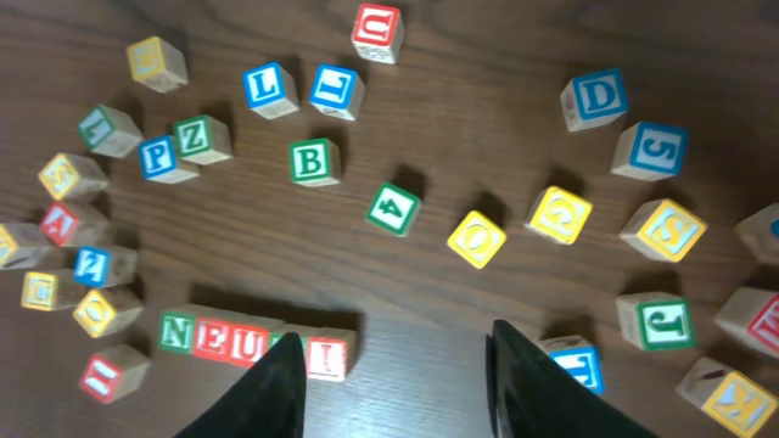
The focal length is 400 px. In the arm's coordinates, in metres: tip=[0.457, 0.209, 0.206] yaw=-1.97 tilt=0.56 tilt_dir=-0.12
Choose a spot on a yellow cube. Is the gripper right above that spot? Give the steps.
Yellow cube: at (477, 239)
Where the gripper would land: (433, 292)
Gap right in the image ≈ 0.031 m
Gap up in the image ≈ 0.039 m
Image right, in the arm's axes = (cos(yaw), sin(yaw)) = (cos(-1.97), sin(-1.97)) = (-0.389, -0.921)
Image up, in the arm's axes = (-sin(yaw), cos(yaw)) = (0.921, -0.389)
Move = gap right * image right + gap up * image up = 0.031 * (-0.389, -0.921) + 0.039 * (0.921, -0.389) = (0.024, -0.044) m
New position = tip + move = (0.457, 0.209) + (0.024, -0.044) = (0.481, 0.165) m
Distance to move = sqrt(0.024^2 + (-0.044)^2) = 0.050 m
Lined up (within 0.02 m)? 0.050 >= 0.02, so no
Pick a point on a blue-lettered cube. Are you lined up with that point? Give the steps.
Blue-lettered cube: at (269, 84)
Where the gripper would land: (433, 292)
Gap right in the image ≈ -0.122 m
Gap up in the image ≈ 0.157 m
Image right, in the arm's axes = (cos(yaw), sin(yaw)) = (cos(-1.97), sin(-1.97)) = (-0.389, -0.921)
Image up, in the arm's axes = (-sin(yaw), cos(yaw)) = (0.921, -0.389)
Move = gap right * image right + gap up * image up = -0.122 * (-0.389, -0.921) + 0.157 * (0.921, -0.389) = (0.192, 0.051) m
New position = tip + move = (0.457, 0.209) + (0.192, 0.051) = (0.649, 0.260) m
Distance to move = sqrt(0.192^2 + 0.051^2) = 0.199 m
Lined up (within 0.02 m)? 0.199 >= 0.02, so no
